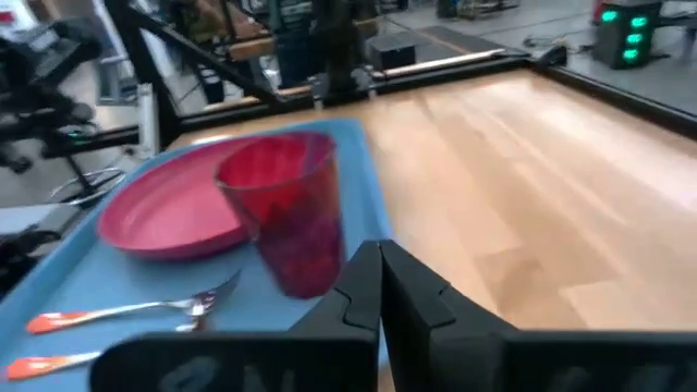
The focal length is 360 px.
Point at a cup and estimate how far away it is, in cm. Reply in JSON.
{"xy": [281, 191], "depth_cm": 23.0}
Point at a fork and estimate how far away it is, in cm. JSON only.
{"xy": [197, 305], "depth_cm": 31.4}
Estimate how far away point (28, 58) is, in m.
0.69
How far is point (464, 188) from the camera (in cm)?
41.1
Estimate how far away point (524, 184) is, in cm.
40.2
